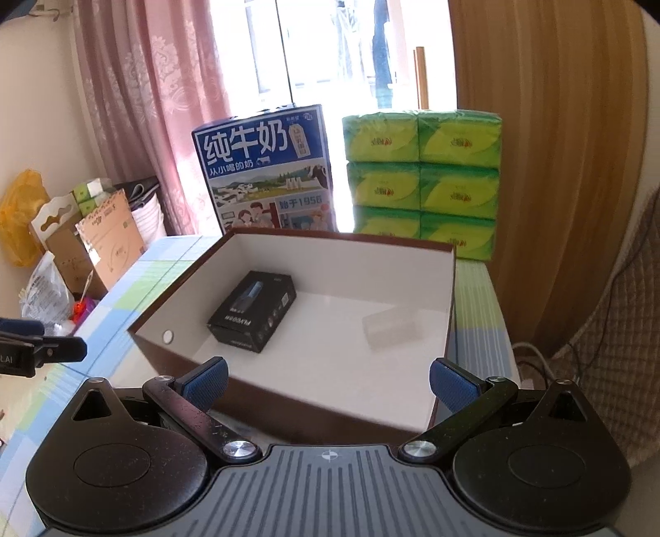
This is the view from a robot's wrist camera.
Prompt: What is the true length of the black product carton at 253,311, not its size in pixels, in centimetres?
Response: 13.2

